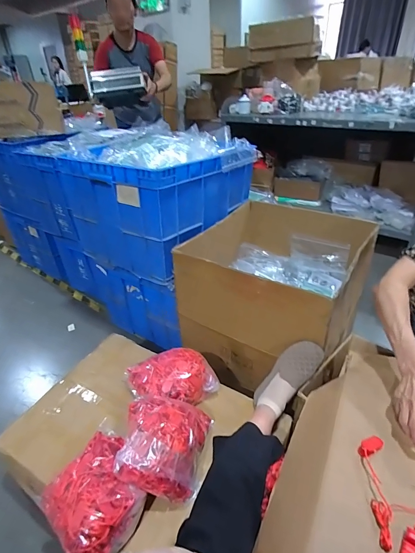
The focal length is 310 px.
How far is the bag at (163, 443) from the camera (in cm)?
69.6
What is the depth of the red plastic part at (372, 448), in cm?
54.7
